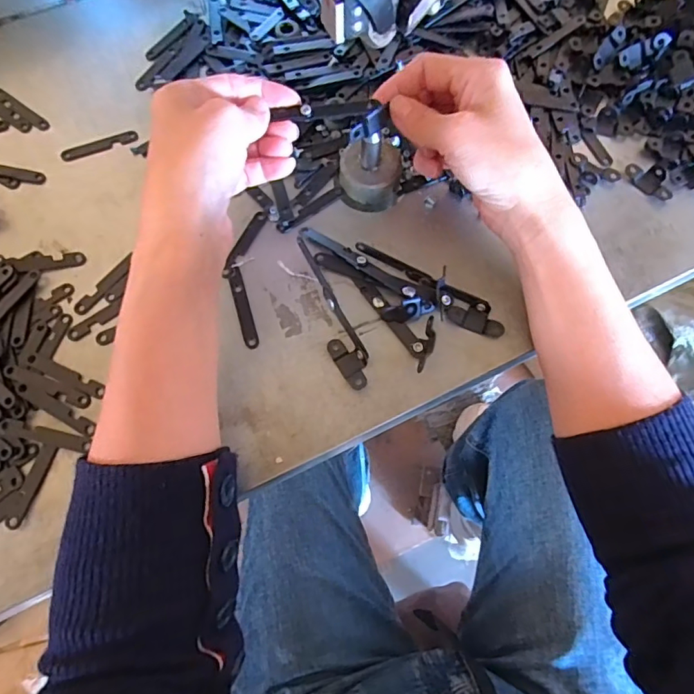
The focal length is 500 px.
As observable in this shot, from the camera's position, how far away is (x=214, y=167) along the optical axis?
223 millimetres

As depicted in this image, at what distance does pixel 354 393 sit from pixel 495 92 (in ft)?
0.580

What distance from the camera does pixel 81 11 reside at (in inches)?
15.08

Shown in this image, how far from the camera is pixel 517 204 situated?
0.256 metres

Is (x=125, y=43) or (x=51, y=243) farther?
(x=125, y=43)

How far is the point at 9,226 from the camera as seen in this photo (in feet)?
1.068

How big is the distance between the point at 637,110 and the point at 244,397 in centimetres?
32.9

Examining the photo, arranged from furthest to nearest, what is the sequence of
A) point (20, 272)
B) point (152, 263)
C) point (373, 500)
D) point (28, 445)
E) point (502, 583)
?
point (373, 500)
point (502, 583)
point (20, 272)
point (28, 445)
point (152, 263)

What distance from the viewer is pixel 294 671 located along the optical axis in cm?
45.1

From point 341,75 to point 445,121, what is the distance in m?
0.133

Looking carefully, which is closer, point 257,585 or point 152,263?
point 152,263

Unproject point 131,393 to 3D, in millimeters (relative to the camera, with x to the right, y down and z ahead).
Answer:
(-94, 20, 216)

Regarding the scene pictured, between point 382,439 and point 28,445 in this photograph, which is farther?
point 382,439

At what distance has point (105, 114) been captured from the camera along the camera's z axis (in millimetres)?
356

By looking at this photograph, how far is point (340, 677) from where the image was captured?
447 millimetres

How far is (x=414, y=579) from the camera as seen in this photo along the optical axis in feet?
3.382

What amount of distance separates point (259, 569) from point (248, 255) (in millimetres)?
356

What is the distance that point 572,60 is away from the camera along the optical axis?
356 millimetres

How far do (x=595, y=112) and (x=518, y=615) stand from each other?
1.390ft

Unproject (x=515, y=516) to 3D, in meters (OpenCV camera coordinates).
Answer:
(0.164, 0.166, 0.486)

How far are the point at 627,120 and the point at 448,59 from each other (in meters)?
0.161

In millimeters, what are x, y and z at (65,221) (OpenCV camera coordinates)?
(-184, -82, 326)

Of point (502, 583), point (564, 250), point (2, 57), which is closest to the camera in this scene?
point (564, 250)
